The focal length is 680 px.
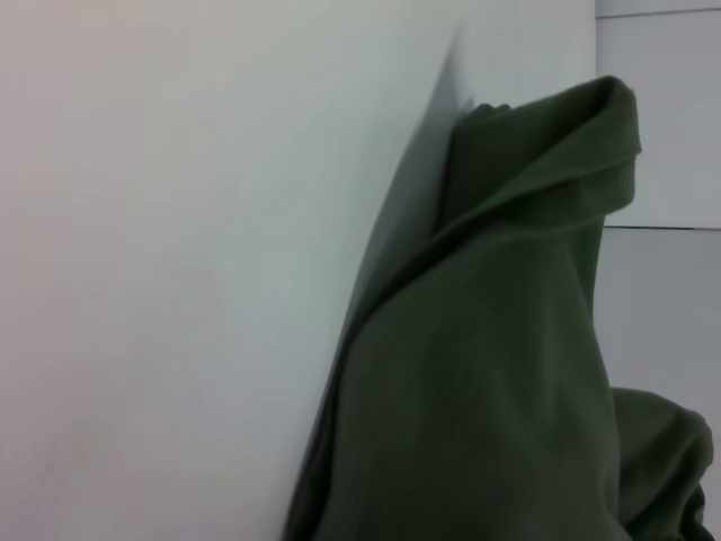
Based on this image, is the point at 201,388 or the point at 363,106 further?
the point at 363,106

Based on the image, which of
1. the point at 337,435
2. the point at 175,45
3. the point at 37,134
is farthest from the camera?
the point at 337,435

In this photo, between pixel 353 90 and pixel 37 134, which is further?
pixel 353 90

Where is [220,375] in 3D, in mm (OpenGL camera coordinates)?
(-23, -17, -119)

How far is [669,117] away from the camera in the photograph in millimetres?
1041

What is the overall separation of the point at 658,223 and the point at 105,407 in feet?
4.03

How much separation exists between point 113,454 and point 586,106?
0.612ft

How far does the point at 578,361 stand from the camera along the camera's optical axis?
23.0cm

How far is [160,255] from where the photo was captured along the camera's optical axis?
0.10 meters

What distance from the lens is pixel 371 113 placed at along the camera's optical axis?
0.589 ft

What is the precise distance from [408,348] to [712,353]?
0.97m

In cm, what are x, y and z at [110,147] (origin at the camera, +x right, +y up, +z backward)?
(-3.2, 1.7, -9.2)

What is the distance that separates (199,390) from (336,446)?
58 mm

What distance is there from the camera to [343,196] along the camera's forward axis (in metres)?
0.16

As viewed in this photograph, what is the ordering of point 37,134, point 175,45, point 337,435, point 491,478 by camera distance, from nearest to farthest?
point 37,134 < point 175,45 < point 337,435 < point 491,478

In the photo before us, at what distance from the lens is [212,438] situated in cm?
11.7

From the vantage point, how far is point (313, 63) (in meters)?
0.15

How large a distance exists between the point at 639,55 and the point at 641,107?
8.6cm

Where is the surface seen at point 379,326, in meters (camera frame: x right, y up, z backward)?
(0.007, -0.013, -0.176)

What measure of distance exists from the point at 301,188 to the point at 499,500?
0.354ft

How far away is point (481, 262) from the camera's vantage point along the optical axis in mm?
202

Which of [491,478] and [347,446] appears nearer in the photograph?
[347,446]

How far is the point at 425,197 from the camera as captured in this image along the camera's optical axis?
0.23 metres
